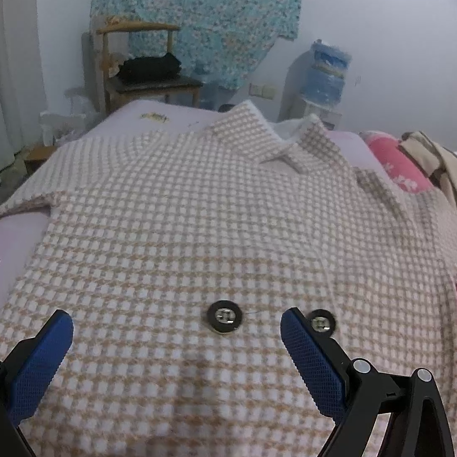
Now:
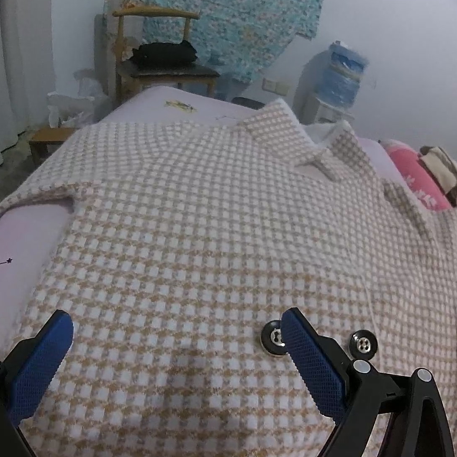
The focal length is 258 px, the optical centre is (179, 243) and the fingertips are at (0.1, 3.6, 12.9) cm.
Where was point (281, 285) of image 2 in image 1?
[231, 269]
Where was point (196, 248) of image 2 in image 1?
[151, 240]
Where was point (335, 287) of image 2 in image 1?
[287, 269]
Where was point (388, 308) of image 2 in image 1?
[353, 289]
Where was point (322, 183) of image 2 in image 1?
[287, 176]
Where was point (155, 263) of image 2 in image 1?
[115, 255]
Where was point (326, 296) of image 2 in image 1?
[278, 277]
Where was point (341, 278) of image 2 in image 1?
[296, 260]
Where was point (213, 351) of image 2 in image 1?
[159, 328]
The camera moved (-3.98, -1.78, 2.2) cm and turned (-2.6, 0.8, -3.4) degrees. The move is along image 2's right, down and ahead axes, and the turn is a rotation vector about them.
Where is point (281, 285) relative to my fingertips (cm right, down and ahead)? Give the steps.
Match in image 1: (231, 269)
Lens distortion: too large to triangulate
Depth by eye ≈ 18.4 cm
Right of the camera ≈ 7.8 cm
Down from the camera ≈ 3.2 cm
Offset = (right, down, depth) - fingertips = (7.8, 3.2, 18.4) - (0.1, 3.6, 12.9) = (7.7, -0.4, 5.5) cm
Is that point where the fingertips would close? no
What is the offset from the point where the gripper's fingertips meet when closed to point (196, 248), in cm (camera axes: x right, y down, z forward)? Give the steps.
Match in image 1: (151, 240)
Lens distortion: small
With the camera's turn undone = (151, 240) rotated by (2.6, -0.8, 3.4) degrees = (148, 226)
Disparity in x = 148 - 196 = -48 px
Pixels from centre = 148 - 179 = -31 px
Depth = (focal length * move right - pixels from centre * move ahead) / disparity = (258 * (-3.98) - (-31) * 2.2) / (-48) = (-1026.84 - (-68.2)) / (-48) = -958.64 / (-48) = 20.0 cm
Right of the camera = (x - centre x) * depth / focal length = (196 - 179) * 20.0 / 258 = 1.3 cm
Down from the camera = (y - centre y) * depth / focal length = (248 - 243) * 20.0 / 258 = 0.4 cm
Offset = (right, down, depth) - fingertips = (1.3, 0.4, 20.0) - (0.1, 3.6, 12.9) = (1.2, -3.2, 7.1) cm
Is that point where the fingertips would close? no
